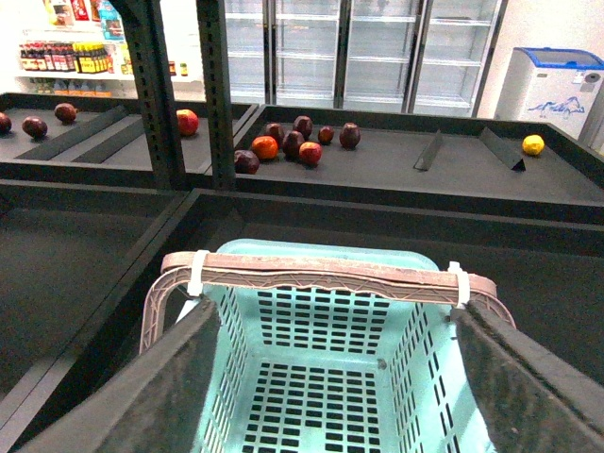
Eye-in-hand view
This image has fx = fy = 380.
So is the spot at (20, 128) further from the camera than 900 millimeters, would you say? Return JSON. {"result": true}
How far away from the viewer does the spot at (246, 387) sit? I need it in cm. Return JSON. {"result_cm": 53.5}
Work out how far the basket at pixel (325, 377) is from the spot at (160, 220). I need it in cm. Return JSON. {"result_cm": 47.7}
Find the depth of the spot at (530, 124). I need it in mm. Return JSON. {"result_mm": 1443}
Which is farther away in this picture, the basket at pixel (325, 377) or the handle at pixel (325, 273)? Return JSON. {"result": "basket"}
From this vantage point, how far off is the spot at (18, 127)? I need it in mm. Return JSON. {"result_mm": 1492}
